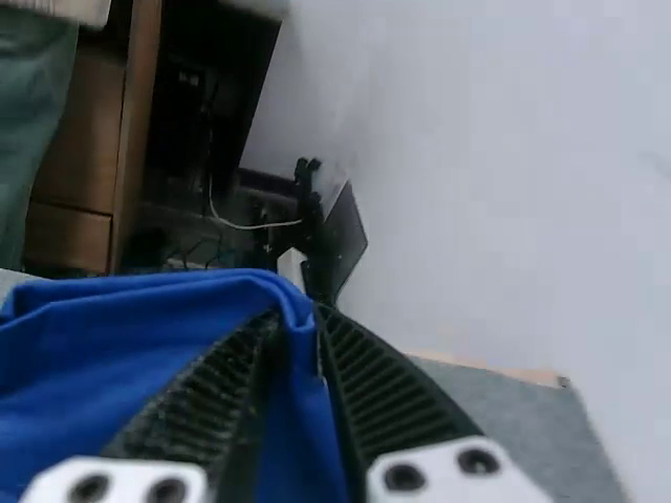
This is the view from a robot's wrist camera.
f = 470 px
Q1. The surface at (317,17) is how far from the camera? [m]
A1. 1.486 m

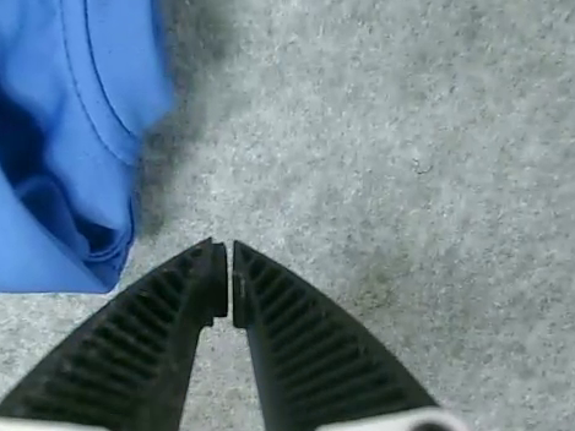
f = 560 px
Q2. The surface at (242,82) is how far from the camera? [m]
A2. 0.169 m

